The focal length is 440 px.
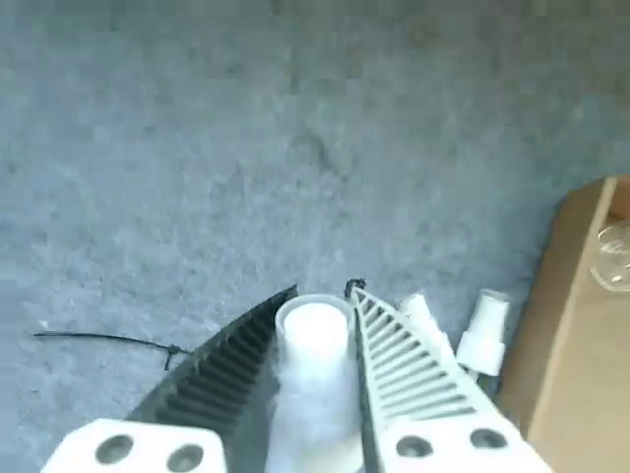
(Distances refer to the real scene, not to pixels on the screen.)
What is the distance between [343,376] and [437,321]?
14.5 cm

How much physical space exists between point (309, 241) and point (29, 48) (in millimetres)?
190

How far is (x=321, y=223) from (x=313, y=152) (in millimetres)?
40

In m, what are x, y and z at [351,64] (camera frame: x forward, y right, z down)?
(0.251, 0.021, -0.096)

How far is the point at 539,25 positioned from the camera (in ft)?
0.83

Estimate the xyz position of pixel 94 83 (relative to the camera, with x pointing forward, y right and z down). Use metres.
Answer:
(0.248, -0.122, -0.084)

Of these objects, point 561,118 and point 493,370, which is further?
point 561,118

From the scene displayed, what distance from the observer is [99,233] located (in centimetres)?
24.4

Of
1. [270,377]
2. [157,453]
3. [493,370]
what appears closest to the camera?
[157,453]

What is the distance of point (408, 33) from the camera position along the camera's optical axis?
0.25 metres

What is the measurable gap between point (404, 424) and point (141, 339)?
19.7 centimetres

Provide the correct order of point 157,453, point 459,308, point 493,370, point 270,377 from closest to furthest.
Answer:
point 157,453, point 270,377, point 493,370, point 459,308

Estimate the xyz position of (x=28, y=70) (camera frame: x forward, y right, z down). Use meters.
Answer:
(0.247, -0.159, -0.092)

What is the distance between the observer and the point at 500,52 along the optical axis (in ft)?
0.83

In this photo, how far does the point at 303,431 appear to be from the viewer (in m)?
0.11

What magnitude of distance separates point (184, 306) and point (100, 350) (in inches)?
1.95

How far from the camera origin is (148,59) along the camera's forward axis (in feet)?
0.82

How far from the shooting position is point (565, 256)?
223mm

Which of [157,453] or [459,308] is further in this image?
[459,308]

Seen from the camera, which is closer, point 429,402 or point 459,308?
point 429,402

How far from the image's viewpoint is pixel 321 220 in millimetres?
247

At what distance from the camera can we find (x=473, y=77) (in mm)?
252

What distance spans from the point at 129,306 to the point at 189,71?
134 millimetres
